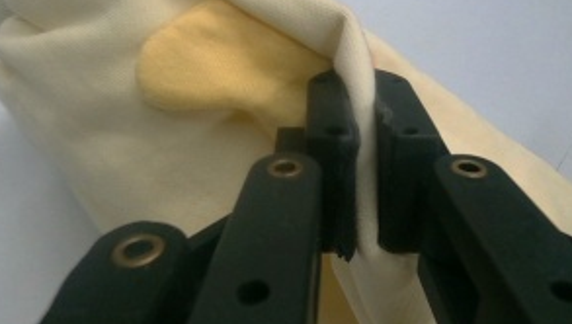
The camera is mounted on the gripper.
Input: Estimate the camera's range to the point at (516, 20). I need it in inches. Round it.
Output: Roughly 13 inches
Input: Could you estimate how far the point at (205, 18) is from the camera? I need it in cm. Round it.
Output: Roughly 12 centimetres
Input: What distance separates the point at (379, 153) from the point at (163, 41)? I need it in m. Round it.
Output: Roughly 0.07 metres
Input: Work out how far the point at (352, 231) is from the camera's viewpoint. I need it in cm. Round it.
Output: Roughly 9 centimetres
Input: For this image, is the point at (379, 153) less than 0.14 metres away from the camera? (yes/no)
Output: Yes
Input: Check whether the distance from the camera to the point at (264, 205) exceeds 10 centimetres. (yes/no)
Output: No
